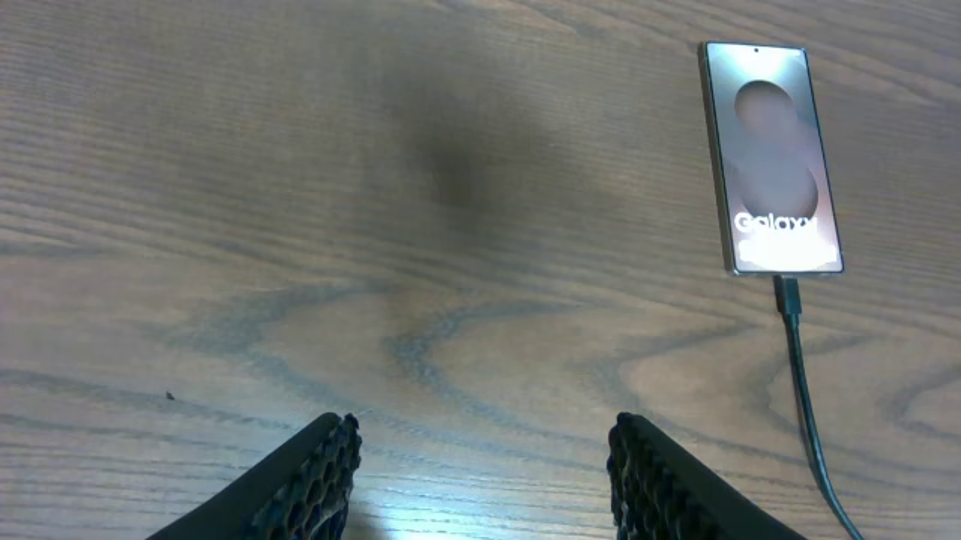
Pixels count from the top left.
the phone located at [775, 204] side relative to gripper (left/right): right
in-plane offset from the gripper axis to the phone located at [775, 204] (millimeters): 184 to the right and 25 down
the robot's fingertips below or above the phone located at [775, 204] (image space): below
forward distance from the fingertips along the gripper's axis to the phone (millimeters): 223
